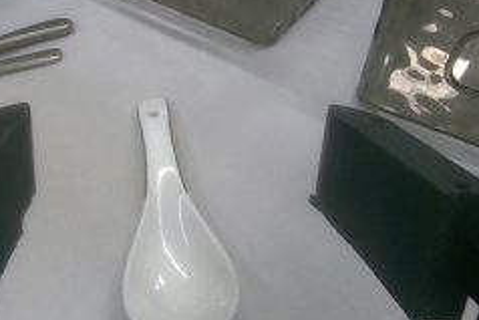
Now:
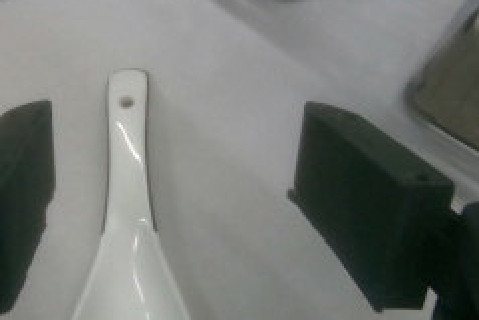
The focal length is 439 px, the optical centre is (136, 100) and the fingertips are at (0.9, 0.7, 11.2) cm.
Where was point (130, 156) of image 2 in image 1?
[161, 147]
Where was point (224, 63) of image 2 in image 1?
[223, 90]
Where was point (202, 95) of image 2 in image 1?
[209, 110]
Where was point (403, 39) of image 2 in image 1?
[349, 63]
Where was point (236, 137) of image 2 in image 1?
[240, 135]
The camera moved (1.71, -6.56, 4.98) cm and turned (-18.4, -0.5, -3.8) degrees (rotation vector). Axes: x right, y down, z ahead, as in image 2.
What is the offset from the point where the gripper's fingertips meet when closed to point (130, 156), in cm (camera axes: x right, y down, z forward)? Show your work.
Same point in image 1: (161, 147)
Lens distortion: small
Corrected for the turn = (161, 147) rotated by (18.4, 0.5, 3.8) degrees = (167, 6)
Parallax in y = 6 - 156 = -150 px
Pixels from centre = 6 - 100 = -94 px
Depth = (focal length * move down - pixels from centre * move ahead) / parallax = (439 * (-6.56) - (-94) * 4.98) / (-150) = (-2879.84 - (-468.12)) / (-150) = -2411.72 / (-150) = 16.1 cm
Right of the camera = (x - centre x) * depth / focal length = (130 - 136) * 16.1 / 439 = -0.2 cm
Down from the camera = (y - centre y) * depth / focal length = (156 - 100) * 16.1 / 439 = 2.1 cm
From the fingertips = (right, down, depth) - fingertips = (-0.2, 2.1, 16.1) - (0.9, 0.7, 11.2) = (-1.1, 1.4, 4.9) cm
Is that point where the fingertips would close? no
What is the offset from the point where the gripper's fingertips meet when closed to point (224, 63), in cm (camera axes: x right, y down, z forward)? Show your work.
Same point in image 1: (223, 90)
Lens distortion: small
Corrected for the turn = (223, 90) rotated by (18.4, 0.5, 3.8) degrees = (238, -51)
Parallax in y = -51 - 63 = -114 px
Pixels from centre = -51 - 100 = -151 px
Depth = (focal length * move down - pixels from centre * move ahead) / parallax = (439 * (-6.56) - (-151) * 4.98) / (-114) = (-2879.84 - (-751.98)) / (-114) = -2127.86 / (-114) = 18.7 cm
Right of the camera = (x - centre x) * depth / focal length = (224 - 136) * 18.7 / 439 = 3.7 cm
Down from the camera = (y - centre y) * depth / focal length = (63 - 100) * 18.7 / 439 = -1.6 cm
From the fingertips = (right, down, depth) - fingertips = (3.7, -1.6, 18.7) - (0.9, 0.7, 11.2) = (2.8, -2.3, 7.5) cm
Is that point where the fingertips would close? no
